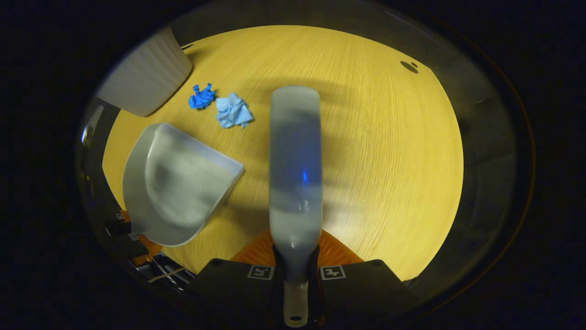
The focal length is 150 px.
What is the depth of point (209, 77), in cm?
19.1
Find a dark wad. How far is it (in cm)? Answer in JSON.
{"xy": [201, 97], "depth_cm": 17.0}
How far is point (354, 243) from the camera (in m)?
0.161
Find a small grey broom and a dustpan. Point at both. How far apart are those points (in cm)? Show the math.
Small grey broom: pixel (295, 165), depth ≈ 8.6 cm
Dustpan: pixel (176, 184), depth ≈ 17.4 cm
Gap in the image plane ≈ 18.5 cm
Depth gap = 17.4 - 8.6 = 8.8 cm
Distance = sqrt(gap in the image plane^2 + depth gap^2) = sqrt(18.5^2 + 8.8^2) = 20.5 cm
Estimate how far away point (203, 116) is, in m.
0.184
